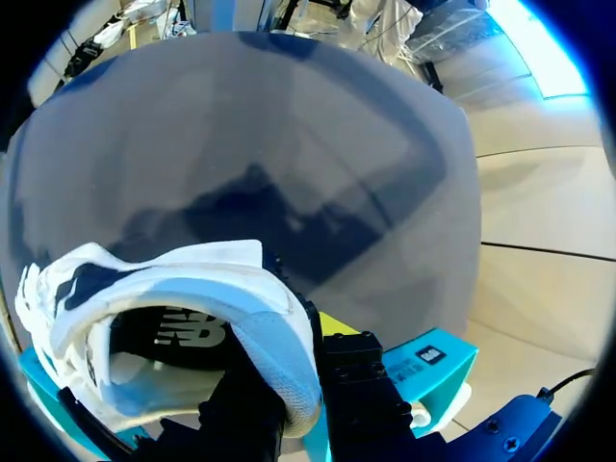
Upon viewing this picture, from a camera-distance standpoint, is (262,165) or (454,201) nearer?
(262,165)

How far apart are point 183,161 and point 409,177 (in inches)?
14.85

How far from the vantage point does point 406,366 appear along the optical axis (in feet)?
0.96

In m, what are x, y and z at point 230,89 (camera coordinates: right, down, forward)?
(-0.114, -0.218, 0.232)

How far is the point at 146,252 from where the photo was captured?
21.3cm

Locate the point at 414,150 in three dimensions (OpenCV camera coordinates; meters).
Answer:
(0.217, -0.171, 0.342)

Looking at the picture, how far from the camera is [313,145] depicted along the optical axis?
0.28 metres

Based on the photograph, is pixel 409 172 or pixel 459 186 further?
pixel 459 186

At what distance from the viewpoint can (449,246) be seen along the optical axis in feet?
1.29

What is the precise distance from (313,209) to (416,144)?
27.0 cm

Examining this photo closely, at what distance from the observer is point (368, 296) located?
322 millimetres

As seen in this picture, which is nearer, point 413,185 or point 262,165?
point 262,165

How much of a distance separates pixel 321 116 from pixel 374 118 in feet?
0.35

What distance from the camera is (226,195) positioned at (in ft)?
0.81

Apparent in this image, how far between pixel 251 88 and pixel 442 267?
0.51 meters

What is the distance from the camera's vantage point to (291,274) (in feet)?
0.91

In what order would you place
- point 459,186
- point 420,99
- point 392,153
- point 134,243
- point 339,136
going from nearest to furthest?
point 134,243 → point 339,136 → point 392,153 → point 420,99 → point 459,186

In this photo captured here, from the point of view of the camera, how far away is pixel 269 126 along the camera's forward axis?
0.840 feet

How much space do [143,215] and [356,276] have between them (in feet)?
1.08

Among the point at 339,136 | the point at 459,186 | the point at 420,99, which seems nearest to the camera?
the point at 339,136

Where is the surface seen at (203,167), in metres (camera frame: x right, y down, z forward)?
(-0.135, -0.089, 0.233)

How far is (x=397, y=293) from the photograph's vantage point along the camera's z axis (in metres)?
0.34

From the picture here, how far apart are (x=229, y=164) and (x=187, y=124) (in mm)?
93
